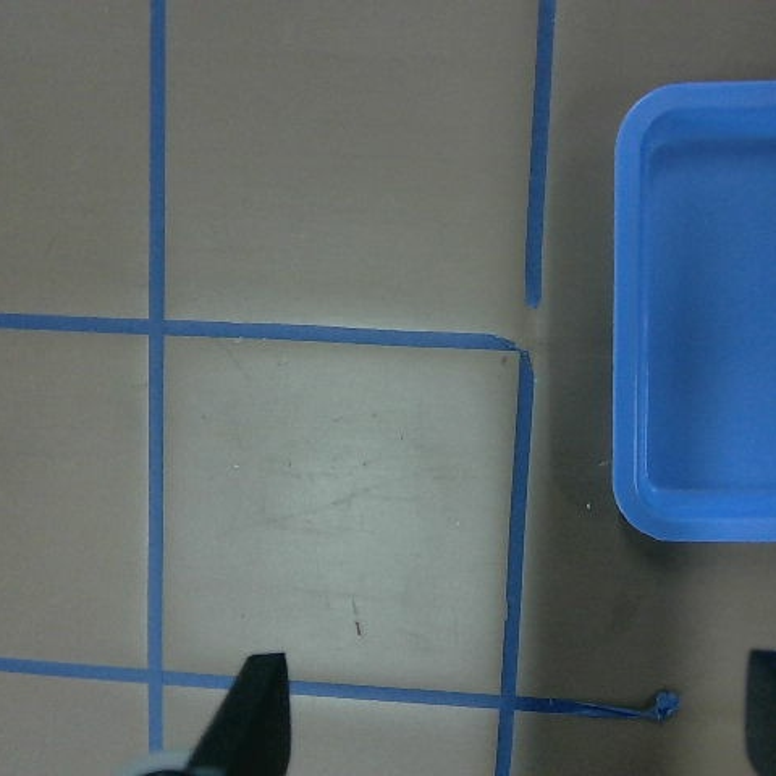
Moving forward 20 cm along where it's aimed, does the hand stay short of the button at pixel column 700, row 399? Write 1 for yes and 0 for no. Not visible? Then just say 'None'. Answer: None
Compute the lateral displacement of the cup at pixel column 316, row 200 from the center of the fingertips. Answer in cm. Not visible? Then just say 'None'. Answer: None
Where in the image do you see the tray, and how far from the camera (in cm)? Not visible? Then just say 'None'. Answer: column 749, row 453, 47.3 cm
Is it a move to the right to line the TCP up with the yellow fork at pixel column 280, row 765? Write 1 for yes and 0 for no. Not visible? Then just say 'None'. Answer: None
